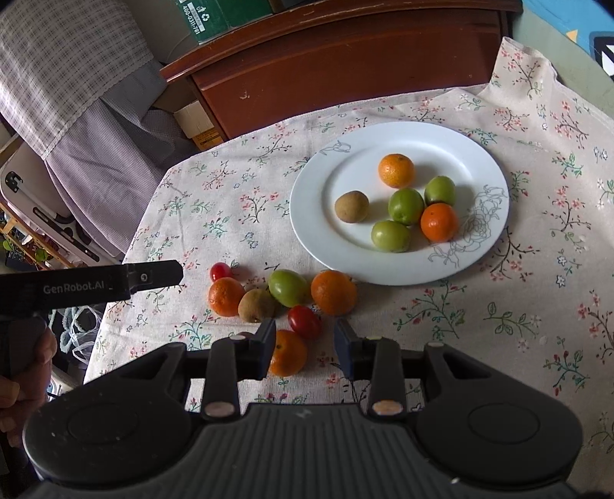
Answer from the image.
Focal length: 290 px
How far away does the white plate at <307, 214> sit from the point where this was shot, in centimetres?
The camera is 25.6 cm from the white plate at <307, 214>.

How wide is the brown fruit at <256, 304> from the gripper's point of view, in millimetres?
Looks like 29 mm.

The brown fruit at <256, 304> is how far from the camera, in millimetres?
About 212 mm.

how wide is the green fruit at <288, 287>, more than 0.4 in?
yes

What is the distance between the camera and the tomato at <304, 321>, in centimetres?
The tomato at <304, 321> sits about 19.4 cm away.

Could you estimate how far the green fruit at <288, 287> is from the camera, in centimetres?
About 20.9 cm from the camera.

